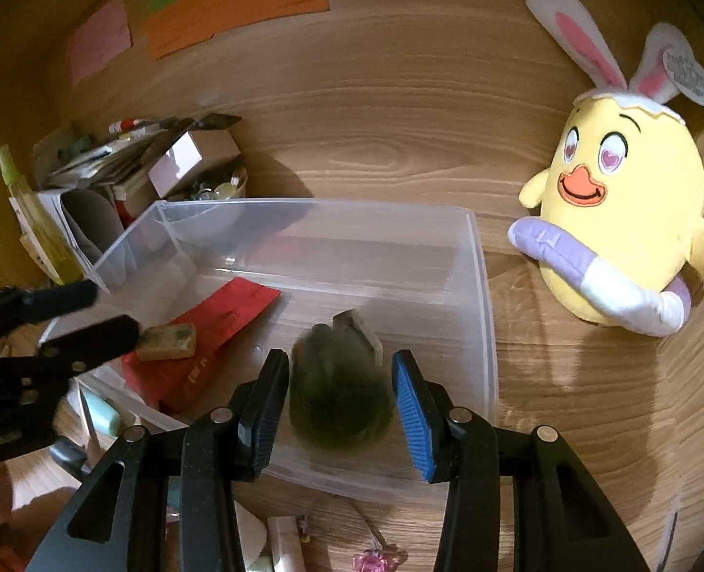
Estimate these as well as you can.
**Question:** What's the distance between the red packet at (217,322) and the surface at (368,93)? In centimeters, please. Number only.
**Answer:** 23.1

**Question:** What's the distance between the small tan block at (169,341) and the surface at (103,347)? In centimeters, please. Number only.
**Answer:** 7.0

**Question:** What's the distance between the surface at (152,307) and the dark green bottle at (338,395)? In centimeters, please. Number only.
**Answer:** 19.4

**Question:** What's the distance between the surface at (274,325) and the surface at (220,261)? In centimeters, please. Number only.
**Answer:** 9.0

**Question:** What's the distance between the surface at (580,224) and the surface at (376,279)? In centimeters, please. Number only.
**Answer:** 15.4

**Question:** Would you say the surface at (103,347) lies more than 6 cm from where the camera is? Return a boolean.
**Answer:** true

